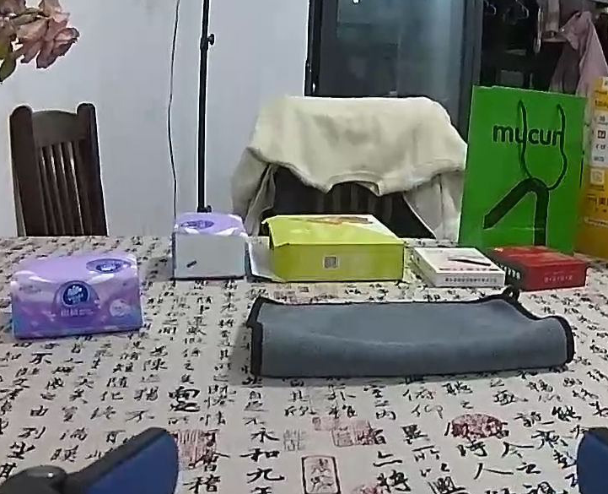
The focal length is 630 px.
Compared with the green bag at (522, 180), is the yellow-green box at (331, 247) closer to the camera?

Yes.

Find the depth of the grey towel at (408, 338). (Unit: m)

Approximately 0.547 m.

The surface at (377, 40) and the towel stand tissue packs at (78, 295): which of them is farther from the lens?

My answer is the surface at (377, 40).

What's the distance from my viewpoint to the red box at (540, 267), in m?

0.781 m from the camera.

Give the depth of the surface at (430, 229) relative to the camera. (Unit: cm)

Roughly 177.9 cm from the viewpoint.

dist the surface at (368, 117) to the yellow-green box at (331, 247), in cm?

About 102.4 cm apart.

